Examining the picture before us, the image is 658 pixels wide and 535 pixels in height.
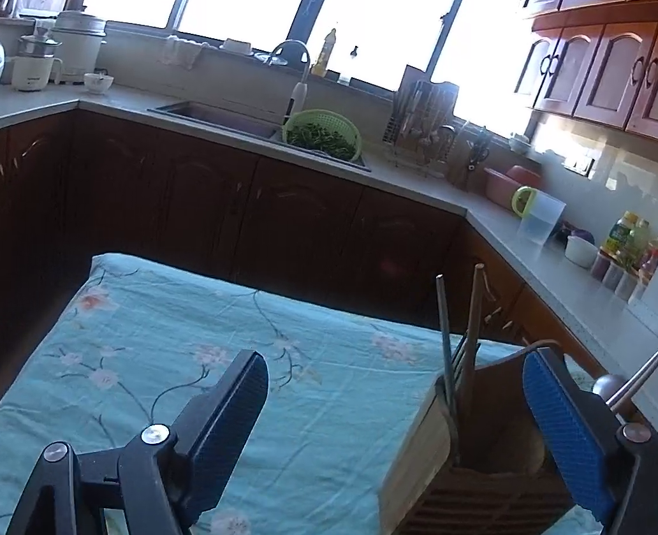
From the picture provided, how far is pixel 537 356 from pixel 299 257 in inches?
48.77

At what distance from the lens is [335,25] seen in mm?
1606

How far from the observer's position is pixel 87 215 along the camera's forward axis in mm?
1223

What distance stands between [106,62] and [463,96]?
1.791 m

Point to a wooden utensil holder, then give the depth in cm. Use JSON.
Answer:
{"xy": [472, 476], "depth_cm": 20.5}

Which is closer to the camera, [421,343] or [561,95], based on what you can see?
[421,343]

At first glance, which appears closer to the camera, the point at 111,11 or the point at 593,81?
the point at 593,81

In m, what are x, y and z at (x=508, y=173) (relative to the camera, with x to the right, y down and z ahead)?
(0.785, -0.419, 1.569)

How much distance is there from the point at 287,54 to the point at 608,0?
1.341 m

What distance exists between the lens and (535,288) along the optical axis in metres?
0.813

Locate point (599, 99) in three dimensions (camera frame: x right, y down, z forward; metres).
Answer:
(0.892, -0.571, 1.003)

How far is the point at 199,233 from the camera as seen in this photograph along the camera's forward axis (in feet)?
4.185

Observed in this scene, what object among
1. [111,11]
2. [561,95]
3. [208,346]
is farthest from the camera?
[111,11]

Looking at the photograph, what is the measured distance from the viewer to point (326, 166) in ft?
3.902

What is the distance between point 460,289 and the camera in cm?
118.2

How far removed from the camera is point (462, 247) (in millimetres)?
1227

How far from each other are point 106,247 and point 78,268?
0.188 metres

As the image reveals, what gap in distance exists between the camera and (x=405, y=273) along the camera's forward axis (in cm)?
136.8

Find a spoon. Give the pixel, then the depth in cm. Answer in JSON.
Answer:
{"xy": [632, 384], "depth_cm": 22.8}

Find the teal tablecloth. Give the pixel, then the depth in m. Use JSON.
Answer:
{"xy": [166, 387], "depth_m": 0.339}
